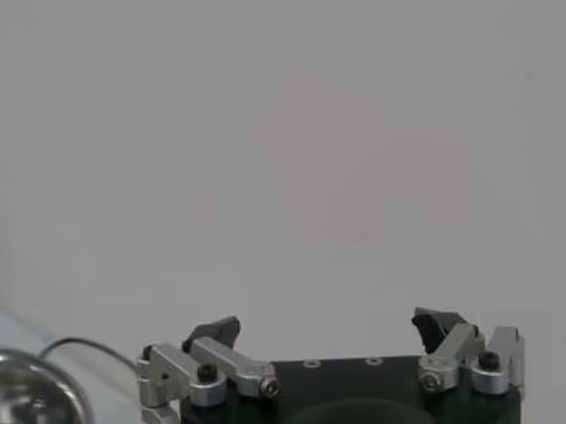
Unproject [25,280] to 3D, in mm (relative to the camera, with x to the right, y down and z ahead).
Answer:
(-449, 120, 765)

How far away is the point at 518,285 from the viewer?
0.323 meters

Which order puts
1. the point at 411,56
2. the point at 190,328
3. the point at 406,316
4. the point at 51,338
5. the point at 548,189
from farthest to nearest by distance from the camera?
the point at 51,338 → the point at 190,328 → the point at 406,316 → the point at 411,56 → the point at 548,189

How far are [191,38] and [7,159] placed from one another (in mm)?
459

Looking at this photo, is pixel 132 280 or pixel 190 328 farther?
pixel 132 280

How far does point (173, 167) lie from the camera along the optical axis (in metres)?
0.519

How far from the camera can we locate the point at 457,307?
1.157ft

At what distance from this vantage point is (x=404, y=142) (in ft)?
1.174

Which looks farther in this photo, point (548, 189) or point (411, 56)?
point (411, 56)

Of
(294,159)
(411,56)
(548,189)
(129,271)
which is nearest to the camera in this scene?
(548,189)

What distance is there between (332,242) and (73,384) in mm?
252

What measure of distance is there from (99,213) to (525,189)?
53.6 centimetres

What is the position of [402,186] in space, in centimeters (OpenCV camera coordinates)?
(10.3, -2.2, 36.4)

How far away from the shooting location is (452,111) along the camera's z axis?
333 mm

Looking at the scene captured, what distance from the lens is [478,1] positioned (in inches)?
12.28

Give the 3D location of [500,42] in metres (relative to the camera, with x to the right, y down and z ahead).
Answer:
(0.160, -0.125, 0.307)

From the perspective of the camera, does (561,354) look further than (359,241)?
No

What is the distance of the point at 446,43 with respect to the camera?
32.8 cm

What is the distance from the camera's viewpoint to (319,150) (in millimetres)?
405

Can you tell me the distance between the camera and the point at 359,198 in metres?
0.389

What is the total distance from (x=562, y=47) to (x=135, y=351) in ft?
1.985

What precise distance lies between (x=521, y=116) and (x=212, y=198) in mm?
319

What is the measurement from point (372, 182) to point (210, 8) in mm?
254
